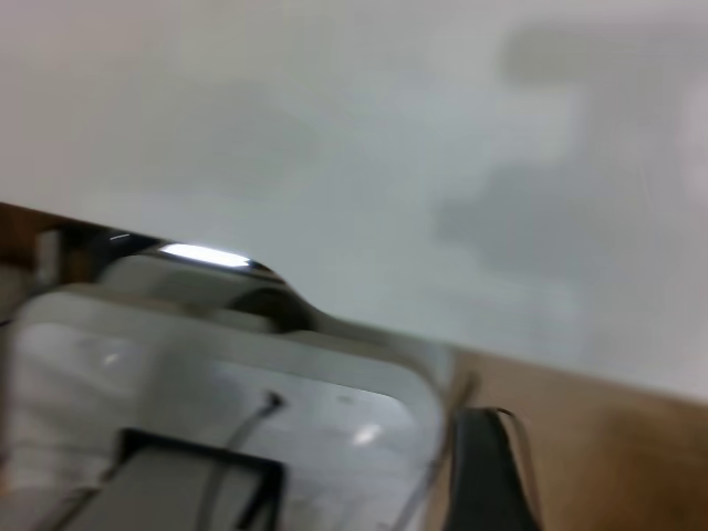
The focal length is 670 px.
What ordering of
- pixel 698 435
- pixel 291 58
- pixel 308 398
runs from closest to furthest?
pixel 291 58
pixel 308 398
pixel 698 435

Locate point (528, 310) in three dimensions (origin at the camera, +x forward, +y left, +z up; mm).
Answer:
(382, -102, -22)

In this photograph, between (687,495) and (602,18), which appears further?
(687,495)

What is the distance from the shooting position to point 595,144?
1.159 feet

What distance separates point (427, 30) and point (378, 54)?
28mm

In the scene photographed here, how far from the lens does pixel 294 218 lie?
15.49 inches

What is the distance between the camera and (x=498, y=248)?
0.377 metres

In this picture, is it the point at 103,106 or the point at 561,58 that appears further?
the point at 103,106

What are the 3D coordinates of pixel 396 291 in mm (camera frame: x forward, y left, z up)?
(393, -28, -12)

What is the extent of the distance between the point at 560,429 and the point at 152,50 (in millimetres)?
880

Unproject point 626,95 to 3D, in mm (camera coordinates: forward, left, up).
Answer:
(344, -141, 89)

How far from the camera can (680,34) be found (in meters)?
0.332

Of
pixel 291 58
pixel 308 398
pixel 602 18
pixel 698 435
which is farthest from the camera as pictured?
pixel 698 435

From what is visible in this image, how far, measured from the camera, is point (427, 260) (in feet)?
1.265

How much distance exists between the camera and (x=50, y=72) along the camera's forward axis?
0.400 m

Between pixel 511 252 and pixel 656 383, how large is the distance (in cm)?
11.0

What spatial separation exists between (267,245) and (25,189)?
156 millimetres

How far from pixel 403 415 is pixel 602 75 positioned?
1.244ft

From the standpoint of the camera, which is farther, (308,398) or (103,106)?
(308,398)

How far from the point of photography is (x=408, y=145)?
14.61 inches

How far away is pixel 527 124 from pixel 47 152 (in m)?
0.282

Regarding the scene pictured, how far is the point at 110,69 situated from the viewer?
0.392 metres

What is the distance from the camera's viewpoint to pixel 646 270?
36.6 centimetres
